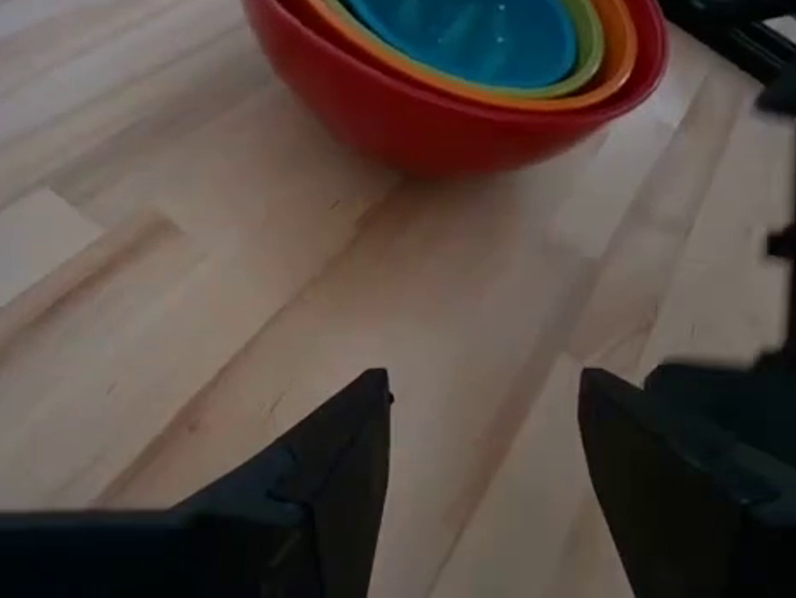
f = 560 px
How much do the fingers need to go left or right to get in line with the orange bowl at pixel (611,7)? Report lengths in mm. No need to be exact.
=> right by 96 mm
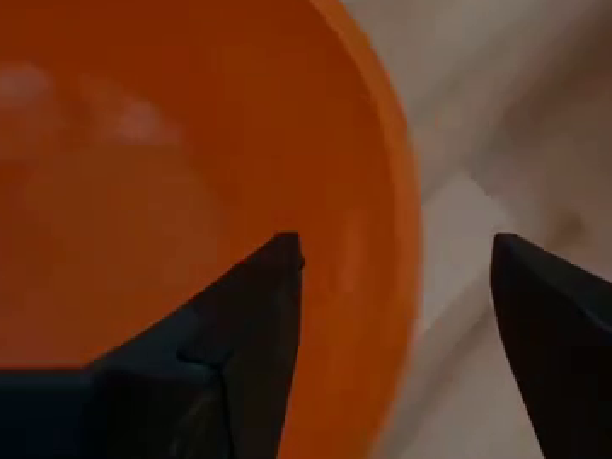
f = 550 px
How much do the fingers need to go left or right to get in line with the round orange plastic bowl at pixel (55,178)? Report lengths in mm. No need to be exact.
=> left by 120 mm
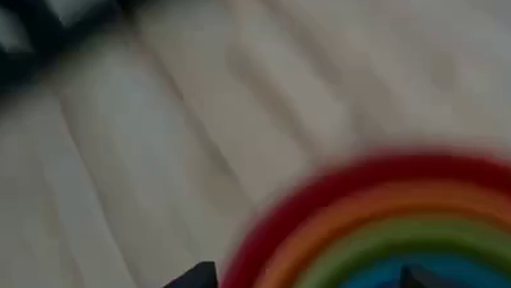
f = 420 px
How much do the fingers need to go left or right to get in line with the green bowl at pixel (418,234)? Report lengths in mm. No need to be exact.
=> right by 82 mm
